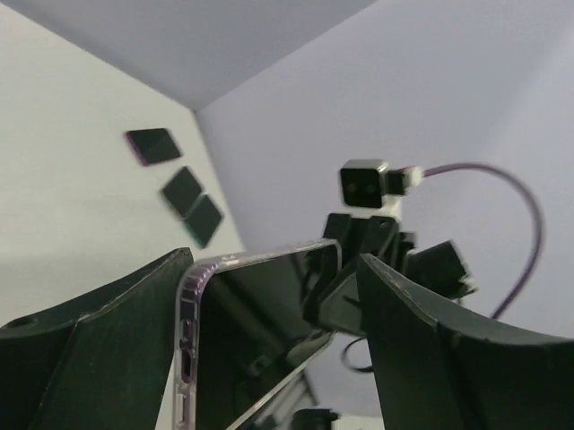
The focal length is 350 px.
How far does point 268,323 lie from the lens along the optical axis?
17.4 cm

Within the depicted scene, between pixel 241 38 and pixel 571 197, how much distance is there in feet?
2.561

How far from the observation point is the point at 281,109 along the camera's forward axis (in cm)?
91.0

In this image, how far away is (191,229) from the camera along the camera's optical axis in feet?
2.228

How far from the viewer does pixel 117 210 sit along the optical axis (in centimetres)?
52.9

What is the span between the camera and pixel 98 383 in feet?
0.258

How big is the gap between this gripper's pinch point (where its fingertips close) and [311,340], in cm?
9.9

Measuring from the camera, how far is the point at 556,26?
735 mm

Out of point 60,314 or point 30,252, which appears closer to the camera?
point 60,314

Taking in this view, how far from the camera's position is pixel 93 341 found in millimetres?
76

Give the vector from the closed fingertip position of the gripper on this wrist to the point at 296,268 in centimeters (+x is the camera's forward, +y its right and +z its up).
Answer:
(5.6, 1.2, -1.2)

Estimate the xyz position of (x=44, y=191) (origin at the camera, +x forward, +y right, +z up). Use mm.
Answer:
(429, -296, 34)

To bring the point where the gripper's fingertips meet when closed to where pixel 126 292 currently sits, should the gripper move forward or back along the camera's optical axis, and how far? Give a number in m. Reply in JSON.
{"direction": "back", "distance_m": 0.053}

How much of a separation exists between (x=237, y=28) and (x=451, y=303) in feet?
2.610

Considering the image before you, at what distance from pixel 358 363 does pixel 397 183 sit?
0.625 metres

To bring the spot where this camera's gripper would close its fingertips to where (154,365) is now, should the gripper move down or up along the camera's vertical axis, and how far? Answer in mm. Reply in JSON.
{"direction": "down", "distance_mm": 30}

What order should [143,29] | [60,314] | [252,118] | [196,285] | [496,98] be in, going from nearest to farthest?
[60,314] < [196,285] < [143,29] < [496,98] < [252,118]

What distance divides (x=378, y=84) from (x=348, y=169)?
1.978 feet

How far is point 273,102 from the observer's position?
91.8cm

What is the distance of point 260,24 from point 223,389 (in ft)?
2.610

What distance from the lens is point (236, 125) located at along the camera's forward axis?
947 millimetres

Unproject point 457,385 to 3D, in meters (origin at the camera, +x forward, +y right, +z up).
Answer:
(0.063, 0.031, -0.030)

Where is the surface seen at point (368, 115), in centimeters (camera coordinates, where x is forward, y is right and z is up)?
(84.4, 19.9, 24.9)

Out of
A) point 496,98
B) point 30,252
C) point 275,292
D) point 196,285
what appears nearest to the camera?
point 196,285

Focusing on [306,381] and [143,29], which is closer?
[143,29]

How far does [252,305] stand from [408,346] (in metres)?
0.085

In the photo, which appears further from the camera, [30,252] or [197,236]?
[197,236]
